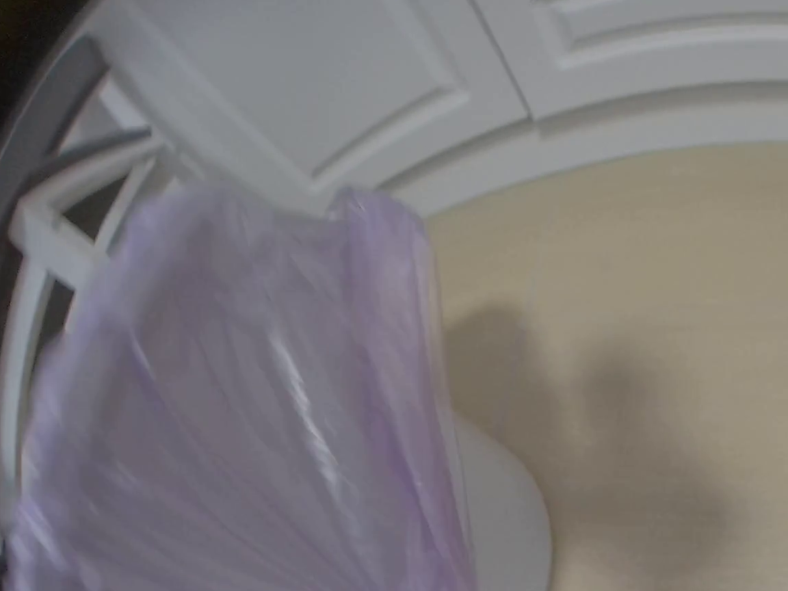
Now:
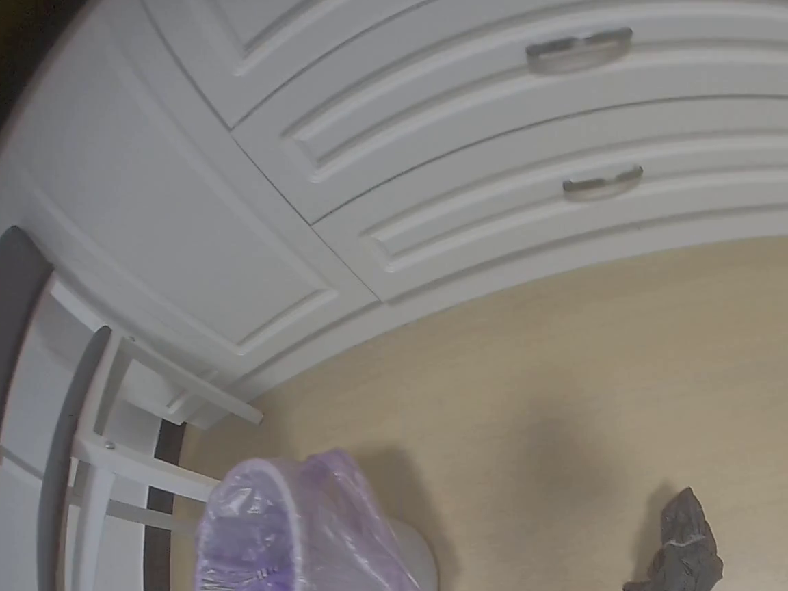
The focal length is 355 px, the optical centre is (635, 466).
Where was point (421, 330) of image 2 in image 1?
[579, 178]
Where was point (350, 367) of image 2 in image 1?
[460, 222]
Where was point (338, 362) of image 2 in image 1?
[445, 218]
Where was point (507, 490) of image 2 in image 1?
[731, 423]
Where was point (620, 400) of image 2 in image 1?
out of view
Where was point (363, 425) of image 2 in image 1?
[463, 290]
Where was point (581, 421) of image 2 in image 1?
out of view
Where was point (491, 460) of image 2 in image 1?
[701, 364]
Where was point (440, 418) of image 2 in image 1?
[602, 286]
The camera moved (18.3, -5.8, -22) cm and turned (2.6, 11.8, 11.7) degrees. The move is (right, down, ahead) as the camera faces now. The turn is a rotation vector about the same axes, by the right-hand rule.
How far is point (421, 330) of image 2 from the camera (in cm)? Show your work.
Same point in image 1: (579, 178)
Lens distortion: too large to triangulate
Depth by eye ≈ 56.4 cm
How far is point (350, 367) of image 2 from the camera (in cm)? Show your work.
Same point in image 1: (460, 222)
Lens distortion: too large to triangulate
Depth by eye ≈ 56.3 cm
